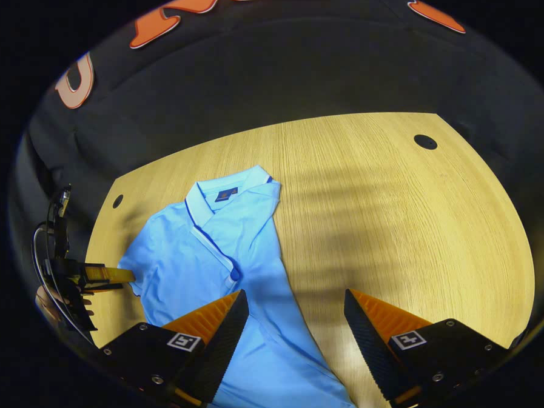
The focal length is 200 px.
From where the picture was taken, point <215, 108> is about 38 cm away.
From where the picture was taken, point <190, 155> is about 48 cm away.
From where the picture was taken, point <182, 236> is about 31 cm away.
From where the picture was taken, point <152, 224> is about 35 cm away.
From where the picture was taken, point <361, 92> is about 34 cm away.
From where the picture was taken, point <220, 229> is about 29 cm away.
